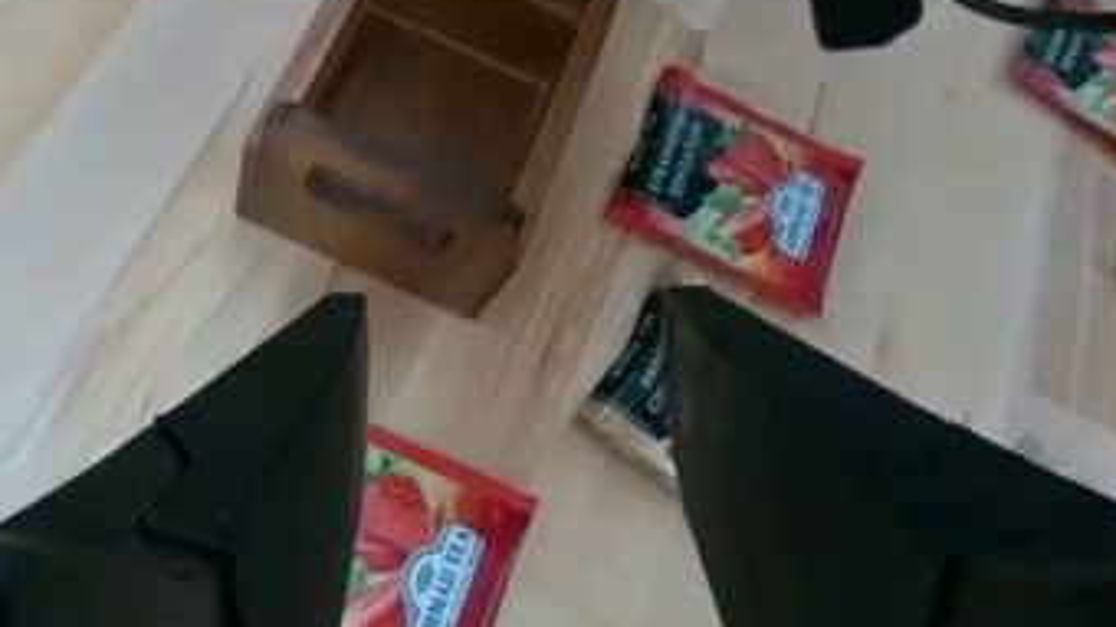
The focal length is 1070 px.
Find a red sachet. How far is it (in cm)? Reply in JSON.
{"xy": [736, 192], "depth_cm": 35.0}
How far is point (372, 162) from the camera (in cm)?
26.4
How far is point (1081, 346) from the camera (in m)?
0.355
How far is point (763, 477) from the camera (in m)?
0.081
